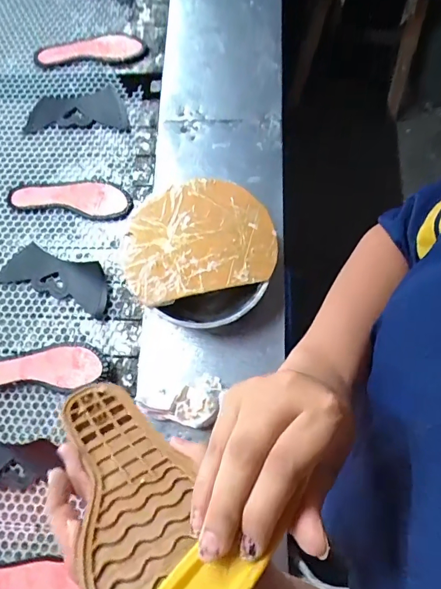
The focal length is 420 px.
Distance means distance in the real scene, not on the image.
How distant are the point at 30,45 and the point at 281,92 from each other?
56.0cm

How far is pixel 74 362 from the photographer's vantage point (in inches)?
26.98

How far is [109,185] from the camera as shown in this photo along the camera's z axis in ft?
2.651

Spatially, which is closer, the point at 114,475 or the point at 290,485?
the point at 290,485

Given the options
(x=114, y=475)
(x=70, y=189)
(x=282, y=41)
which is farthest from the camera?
(x=282, y=41)

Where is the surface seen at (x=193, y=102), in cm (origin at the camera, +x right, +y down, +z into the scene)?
(-5.3, -38.5, 84.9)

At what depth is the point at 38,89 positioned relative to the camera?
2.935 ft

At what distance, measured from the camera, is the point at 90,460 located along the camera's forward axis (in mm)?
312

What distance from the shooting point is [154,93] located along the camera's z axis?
88.9 centimetres

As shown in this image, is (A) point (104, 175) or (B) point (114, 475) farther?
(A) point (104, 175)

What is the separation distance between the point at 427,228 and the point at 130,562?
1.024ft

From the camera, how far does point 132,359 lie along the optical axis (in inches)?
28.27

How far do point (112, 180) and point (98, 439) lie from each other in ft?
1.984

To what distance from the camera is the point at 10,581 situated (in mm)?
625

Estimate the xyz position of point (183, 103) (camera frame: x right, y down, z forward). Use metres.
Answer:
(-0.074, -0.382, 0.846)

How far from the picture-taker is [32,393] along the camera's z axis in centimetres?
70.5

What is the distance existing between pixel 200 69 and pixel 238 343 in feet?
1.994

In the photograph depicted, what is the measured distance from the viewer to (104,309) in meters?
0.738

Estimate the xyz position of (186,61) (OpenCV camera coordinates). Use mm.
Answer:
(-74, -513, 932)

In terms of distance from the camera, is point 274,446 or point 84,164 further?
point 84,164

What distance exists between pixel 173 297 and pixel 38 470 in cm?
34.2

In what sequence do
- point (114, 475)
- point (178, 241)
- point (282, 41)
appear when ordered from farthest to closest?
point (282, 41)
point (178, 241)
point (114, 475)

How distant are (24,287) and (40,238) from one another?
0.326 feet
